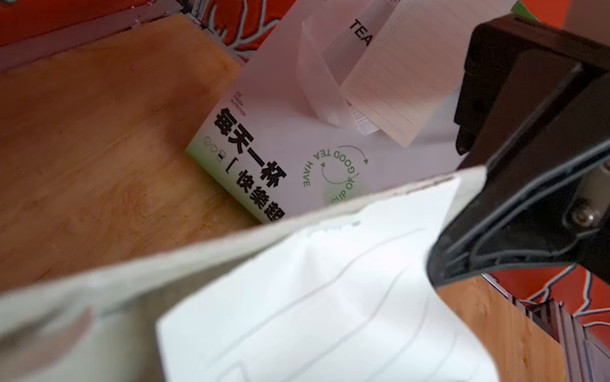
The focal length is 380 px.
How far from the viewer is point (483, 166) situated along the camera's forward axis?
0.344 ft

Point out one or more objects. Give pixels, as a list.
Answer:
- takeout receipt (318, 332)

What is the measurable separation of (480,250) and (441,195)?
1.28 inches

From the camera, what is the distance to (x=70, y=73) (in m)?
0.383

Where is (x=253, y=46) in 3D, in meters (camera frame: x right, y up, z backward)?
(-0.073, 0.203, -0.592)

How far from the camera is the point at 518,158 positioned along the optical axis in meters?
0.104

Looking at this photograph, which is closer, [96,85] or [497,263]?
[497,263]

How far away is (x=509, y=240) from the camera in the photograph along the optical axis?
4.69 inches

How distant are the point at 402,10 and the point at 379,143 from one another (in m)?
0.096

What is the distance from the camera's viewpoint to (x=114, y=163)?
0.353m

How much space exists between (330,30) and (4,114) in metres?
0.261

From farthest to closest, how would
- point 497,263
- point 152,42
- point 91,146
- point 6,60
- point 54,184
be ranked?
1. point 152,42
2. point 6,60
3. point 91,146
4. point 54,184
5. point 497,263

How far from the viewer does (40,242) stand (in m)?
0.292

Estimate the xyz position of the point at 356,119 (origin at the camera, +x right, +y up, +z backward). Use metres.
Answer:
(0.042, 0.052, -0.298)

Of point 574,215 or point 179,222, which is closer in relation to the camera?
point 574,215

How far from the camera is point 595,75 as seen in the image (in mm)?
113

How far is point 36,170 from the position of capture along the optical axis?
0.319 meters

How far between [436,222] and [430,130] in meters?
0.214
